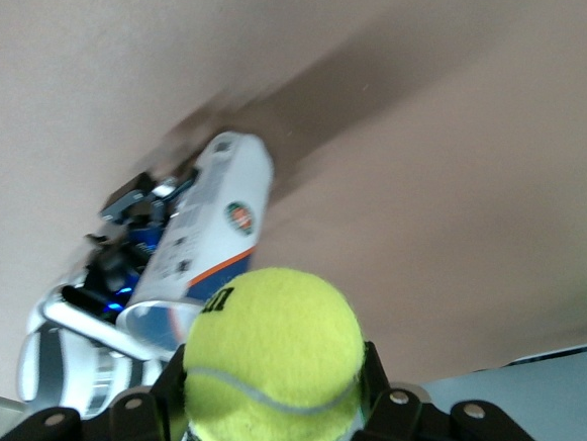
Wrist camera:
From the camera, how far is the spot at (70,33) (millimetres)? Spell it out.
three hundred forty-two millimetres
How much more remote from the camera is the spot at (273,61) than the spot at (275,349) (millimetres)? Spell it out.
two hundred twenty-eight millimetres
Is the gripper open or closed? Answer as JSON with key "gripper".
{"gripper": "closed around an object"}
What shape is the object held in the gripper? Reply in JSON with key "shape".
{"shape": "sphere"}
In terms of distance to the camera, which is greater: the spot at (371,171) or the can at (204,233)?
the spot at (371,171)
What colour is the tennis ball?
The tennis ball is yellow-green.
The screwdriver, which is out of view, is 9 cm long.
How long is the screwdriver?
The screwdriver is 9 cm long.
